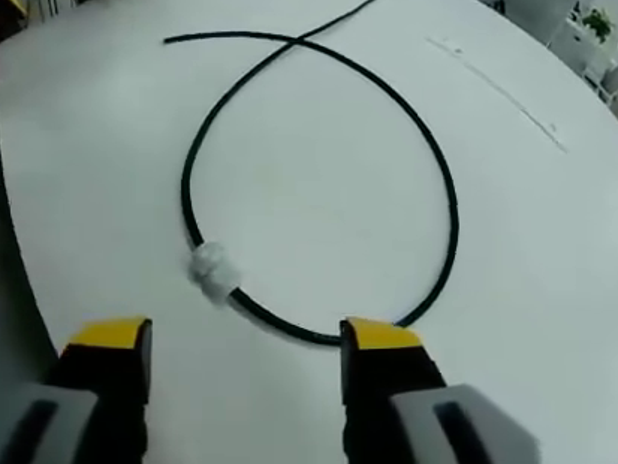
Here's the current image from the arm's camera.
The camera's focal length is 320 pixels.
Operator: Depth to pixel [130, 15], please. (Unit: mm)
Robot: That's 318 millimeters.
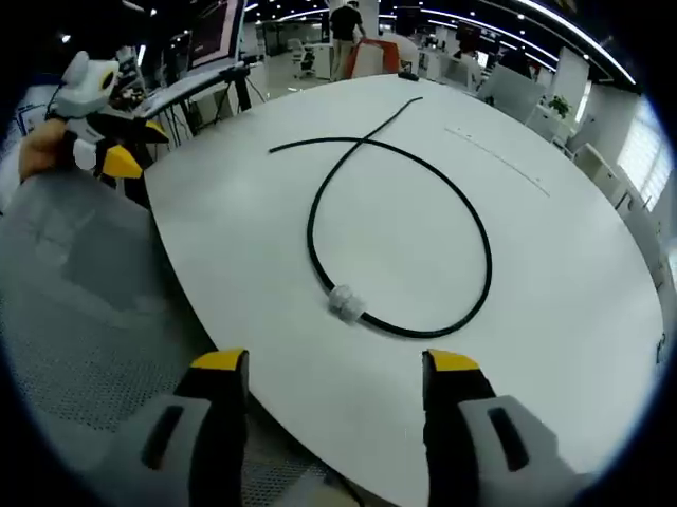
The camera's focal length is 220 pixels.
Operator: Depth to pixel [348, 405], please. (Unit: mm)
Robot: That's 143 millimeters.
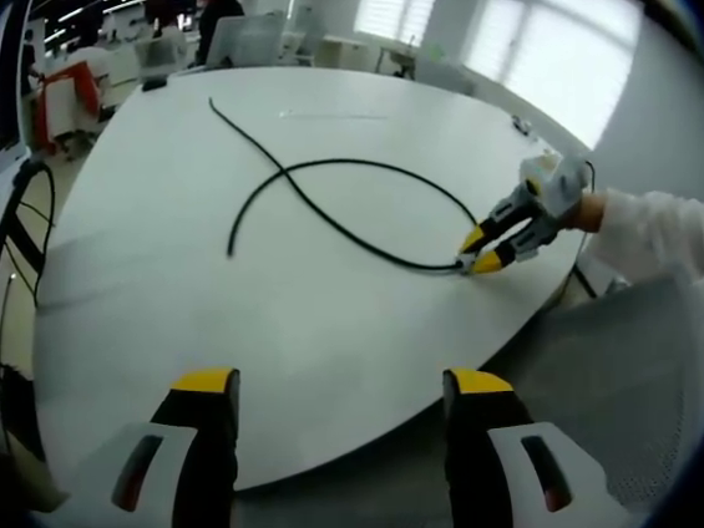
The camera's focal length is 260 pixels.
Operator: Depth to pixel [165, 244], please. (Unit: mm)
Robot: That's 240 millimeters.
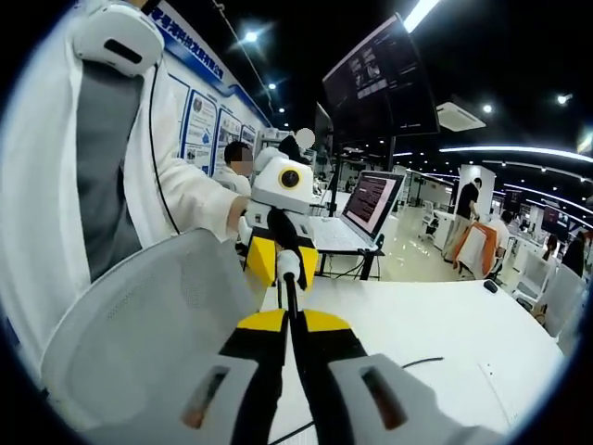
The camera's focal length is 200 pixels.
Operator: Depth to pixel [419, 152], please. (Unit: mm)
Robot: That's 4241 millimeters.
